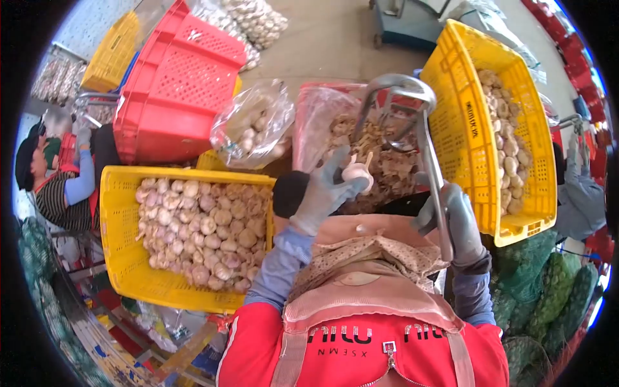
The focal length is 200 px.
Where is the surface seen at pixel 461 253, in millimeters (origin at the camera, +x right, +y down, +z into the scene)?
(230, 100, 246)

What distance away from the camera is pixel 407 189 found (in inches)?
24.87

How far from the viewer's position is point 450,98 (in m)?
0.420

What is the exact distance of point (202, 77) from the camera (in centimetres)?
41.2

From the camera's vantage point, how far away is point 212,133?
1.347ft

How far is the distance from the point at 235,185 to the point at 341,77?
770 millimetres

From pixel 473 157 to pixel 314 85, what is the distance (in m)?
0.519

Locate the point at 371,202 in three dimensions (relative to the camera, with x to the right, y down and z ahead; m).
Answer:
(0.192, 0.040, 0.695)

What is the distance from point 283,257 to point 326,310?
0.135m

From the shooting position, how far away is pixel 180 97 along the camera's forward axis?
0.340 m

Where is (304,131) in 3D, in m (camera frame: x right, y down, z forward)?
(-0.042, -0.184, 0.595)

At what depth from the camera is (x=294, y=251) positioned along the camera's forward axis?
335mm

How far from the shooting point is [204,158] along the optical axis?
634mm

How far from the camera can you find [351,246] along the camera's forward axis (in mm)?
420

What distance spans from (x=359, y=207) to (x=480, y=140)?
0.462 m

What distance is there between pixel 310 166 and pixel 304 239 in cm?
33.4

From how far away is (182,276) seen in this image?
53.1cm
